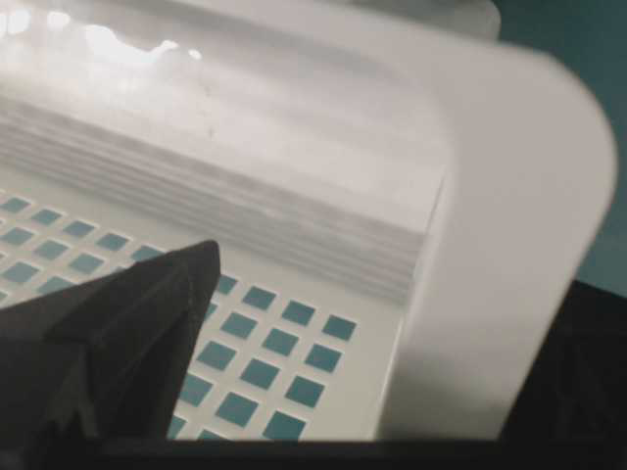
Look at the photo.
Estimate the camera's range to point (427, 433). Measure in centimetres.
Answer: About 10.3 cm.
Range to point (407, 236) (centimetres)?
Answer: About 21.4 cm.
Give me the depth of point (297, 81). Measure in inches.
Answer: About 7.8 in.
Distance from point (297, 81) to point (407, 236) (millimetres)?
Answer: About 62 mm.
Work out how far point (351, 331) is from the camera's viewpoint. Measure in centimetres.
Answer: About 21.9 cm.
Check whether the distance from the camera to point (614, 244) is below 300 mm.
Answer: Yes.
